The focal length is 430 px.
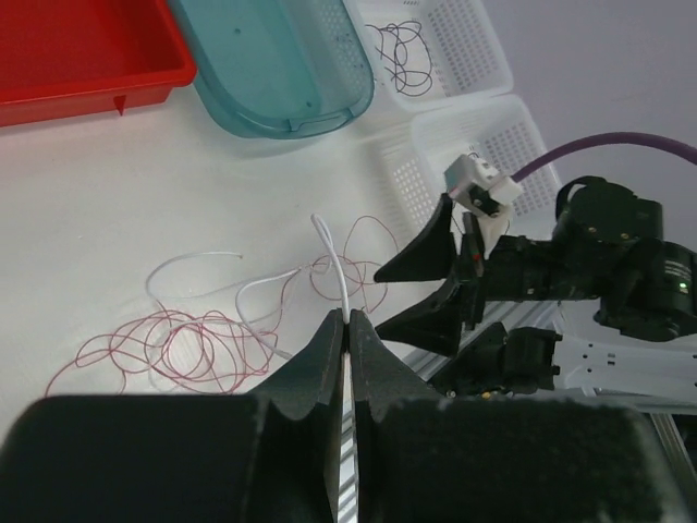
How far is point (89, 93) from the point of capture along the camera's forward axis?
390 millimetres

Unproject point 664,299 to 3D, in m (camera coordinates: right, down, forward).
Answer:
(0.253, 0.025, 0.340)

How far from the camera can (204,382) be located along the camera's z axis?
0.463 meters

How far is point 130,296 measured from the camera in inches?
17.34

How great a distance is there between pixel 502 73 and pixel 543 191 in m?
0.233

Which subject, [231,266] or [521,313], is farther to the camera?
[521,313]

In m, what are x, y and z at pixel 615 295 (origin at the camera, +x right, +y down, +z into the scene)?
(0.218, 0.023, 0.348)

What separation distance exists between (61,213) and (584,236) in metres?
0.476

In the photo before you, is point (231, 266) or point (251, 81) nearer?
point (231, 266)

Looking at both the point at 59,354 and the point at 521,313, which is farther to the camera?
the point at 521,313

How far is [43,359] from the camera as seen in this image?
388mm

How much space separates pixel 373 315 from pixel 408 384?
20.89 inches

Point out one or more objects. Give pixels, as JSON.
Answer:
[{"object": "thin white cable", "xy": [345, 286]}]

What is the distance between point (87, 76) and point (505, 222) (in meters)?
0.460

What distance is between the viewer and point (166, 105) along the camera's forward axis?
1.664 ft

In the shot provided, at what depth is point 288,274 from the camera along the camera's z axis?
54.8cm

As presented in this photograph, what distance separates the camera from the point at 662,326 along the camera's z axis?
34.8 cm

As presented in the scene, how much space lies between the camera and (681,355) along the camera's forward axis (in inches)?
19.88
